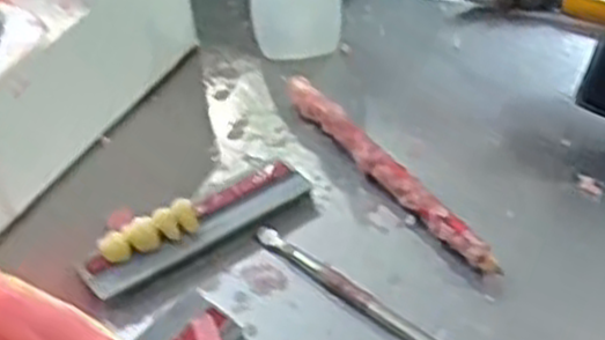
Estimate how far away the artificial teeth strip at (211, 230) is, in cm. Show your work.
Edges: (82, 282), (301, 173)
Actual size ≈ 8.3 cm
Size in the image = sqrt((301 - 82)^2 + (282 - 173)^2) = 245 px
Focal length ≈ 910 px
Depth = focal length * actual size / size in the image = 910 * 8.3 / 245 = 30.8 cm
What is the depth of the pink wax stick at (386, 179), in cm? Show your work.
Edges: (288, 82), (498, 273)
Actual size ≈ 10.2 cm
Size in the image = sqrt((498 - 288)^2 + (273 - 82)^2) = 284 px
Depth = focal length * actual size / size in the image = 910 * 10.2 / 284 = 32.7 cm
